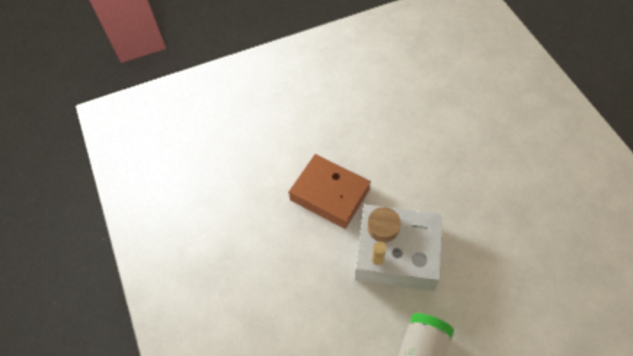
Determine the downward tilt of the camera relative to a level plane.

about 61 degrees

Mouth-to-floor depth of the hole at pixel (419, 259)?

about 1.1 cm

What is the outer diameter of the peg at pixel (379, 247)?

about 2.0 cm

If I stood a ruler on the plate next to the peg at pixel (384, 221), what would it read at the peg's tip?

about 2.3 cm

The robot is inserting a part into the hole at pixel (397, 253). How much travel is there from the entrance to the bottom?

about 1.7 cm

